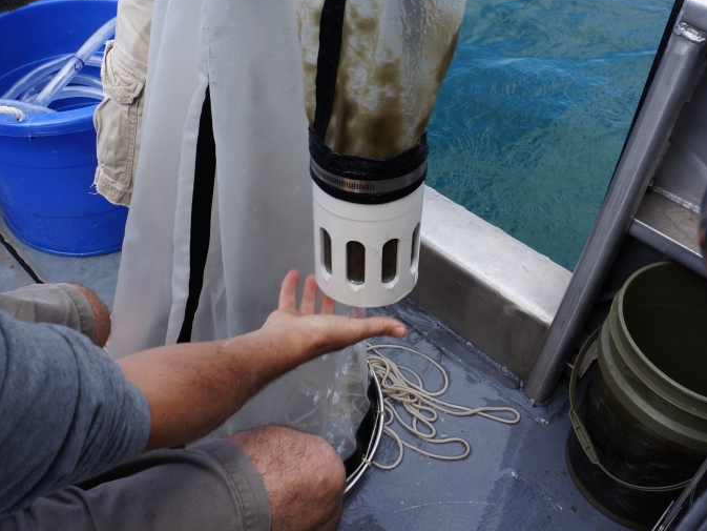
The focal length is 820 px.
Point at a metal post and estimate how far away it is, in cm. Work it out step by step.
Position in the image: (621, 203)
Edge pixels: (536, 402), (697, 29)
Span in the image = √((697 - 536)² + (402 - 29)²) = 406 px
Actual span ≈ 53.7 cm
Distance = focal length × actual span / span in the image = 820 × 53.7 / 406 = 108.5 cm
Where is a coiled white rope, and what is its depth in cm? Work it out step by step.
Position in the image: (421, 405)
Edge pixels: (366, 352), (470, 444)
Span in the image = √((470 - 366)² + (444 - 352)²) = 139 px
Actual span ≈ 22.7 cm
Distance = focal length × actual span / span in the image = 820 × 22.7 / 139 = 133.9 cm
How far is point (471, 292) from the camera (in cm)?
137.9
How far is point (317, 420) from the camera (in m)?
1.21
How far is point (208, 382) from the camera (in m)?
0.88
